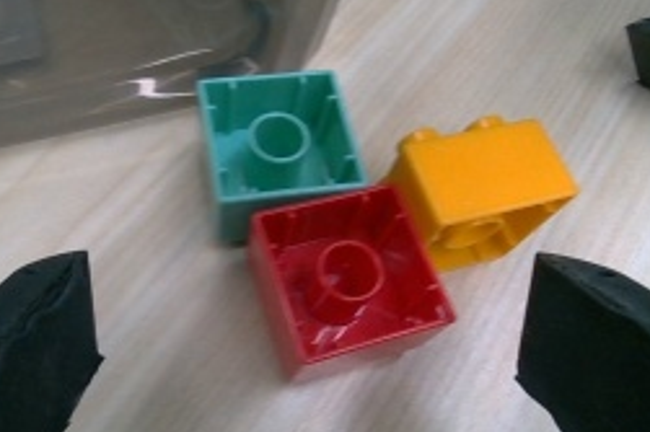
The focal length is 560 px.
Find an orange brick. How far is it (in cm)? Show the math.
Position in the image: (482, 187)
Opposite edges: (413, 219), (550, 141)
Apparent size = √((550 − 413)² + (219 − 141)²) = 158 px
True size ≈ 3.4 cm
Depth = focal length × true size / apparent size = 560 × 3.4 / 158 = 12.1 cm
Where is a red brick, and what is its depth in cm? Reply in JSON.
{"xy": [348, 278], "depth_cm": 11.7}
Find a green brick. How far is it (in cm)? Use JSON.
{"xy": [283, 148], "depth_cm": 13.0}
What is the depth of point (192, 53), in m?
0.155
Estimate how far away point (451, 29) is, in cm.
17.1
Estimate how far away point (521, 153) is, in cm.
11.5
